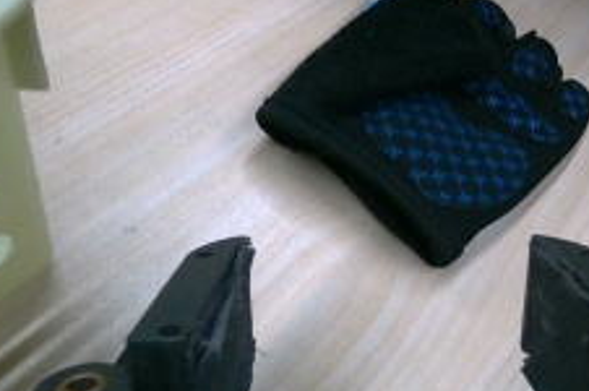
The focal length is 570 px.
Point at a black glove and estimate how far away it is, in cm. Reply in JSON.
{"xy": [428, 102], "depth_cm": 17.9}
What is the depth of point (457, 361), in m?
0.15
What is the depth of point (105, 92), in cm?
15.9
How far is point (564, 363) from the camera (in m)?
0.09
